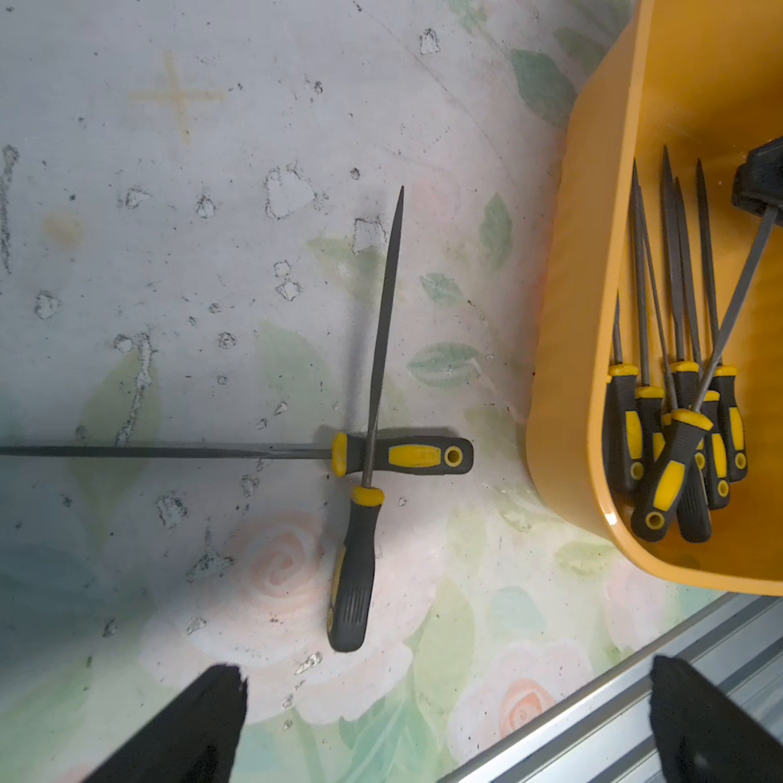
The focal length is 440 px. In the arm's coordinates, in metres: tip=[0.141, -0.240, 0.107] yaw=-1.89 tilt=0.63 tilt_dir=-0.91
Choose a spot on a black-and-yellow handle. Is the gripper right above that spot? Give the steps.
Black-and-yellow handle: at (356, 558)
Spot straight below the gripper: (369, 559)
Gap right in the picture ~ -0.006 m
Gap up in the picture ~ 0.001 m
Picture right, in the arm's axes = (cos(yaw), sin(yaw)) = (cos(-1.89), sin(-1.89)) = (-0.314, -0.949)
Picture up, in the arm's axes = (-sin(yaw), cos(yaw)) = (0.949, -0.314)
Move = gap right * picture right + gap up * picture up = -0.006 * (-0.314, -0.949) + 0.001 * (0.949, -0.314) = (0.003, 0.005) m
New position = tip + move = (0.141, -0.240) + (0.003, 0.005) = (0.144, -0.235) m
Length of the move = sqrt(0.003**2 + 0.005**2) = 0.006 m
Lined up (within 0.02 m)? 0.006 < 0.02, so yes
